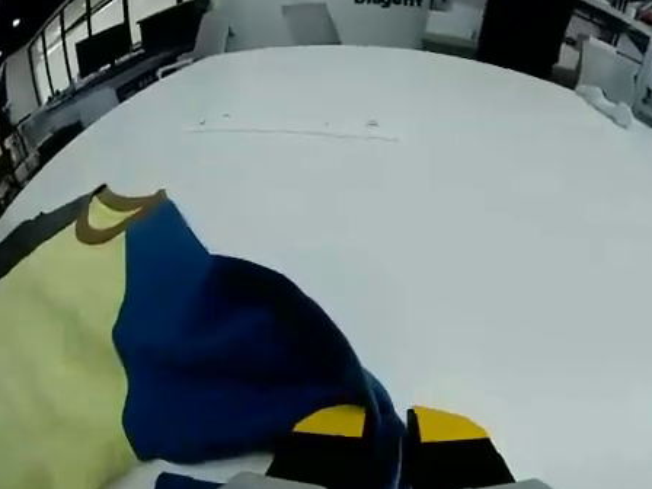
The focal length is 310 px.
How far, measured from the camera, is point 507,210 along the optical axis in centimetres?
21.3

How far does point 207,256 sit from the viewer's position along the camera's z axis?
193 millimetres

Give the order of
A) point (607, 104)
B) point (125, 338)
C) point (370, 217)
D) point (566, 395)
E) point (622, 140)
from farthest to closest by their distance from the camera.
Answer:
point (607, 104), point (622, 140), point (370, 217), point (125, 338), point (566, 395)

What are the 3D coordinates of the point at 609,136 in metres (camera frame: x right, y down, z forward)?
(0.505, -0.221, 0.360)

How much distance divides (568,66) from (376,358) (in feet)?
7.088

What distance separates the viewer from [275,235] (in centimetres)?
20.9

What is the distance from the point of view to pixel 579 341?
0.128m

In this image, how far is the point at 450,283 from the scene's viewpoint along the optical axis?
16.9 cm

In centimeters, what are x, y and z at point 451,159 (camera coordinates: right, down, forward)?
(11.7, -8.4, 26.8)

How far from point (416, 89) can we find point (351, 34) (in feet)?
6.995

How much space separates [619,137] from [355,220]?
1.948 feet

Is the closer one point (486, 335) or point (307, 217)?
point (486, 335)

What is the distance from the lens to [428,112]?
0.353 metres

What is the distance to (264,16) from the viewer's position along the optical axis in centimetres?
181.7

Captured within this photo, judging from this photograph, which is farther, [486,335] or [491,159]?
[491,159]

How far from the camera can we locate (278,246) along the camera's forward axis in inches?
7.93

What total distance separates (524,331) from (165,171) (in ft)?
1.155

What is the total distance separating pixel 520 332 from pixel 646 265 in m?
0.175

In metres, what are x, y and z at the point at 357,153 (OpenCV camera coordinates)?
(0.027, -0.086, 0.280)

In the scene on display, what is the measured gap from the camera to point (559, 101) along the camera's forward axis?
46.7cm

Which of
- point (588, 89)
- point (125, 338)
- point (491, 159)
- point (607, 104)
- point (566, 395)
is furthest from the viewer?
point (588, 89)

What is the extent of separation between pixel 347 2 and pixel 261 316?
2.558 metres
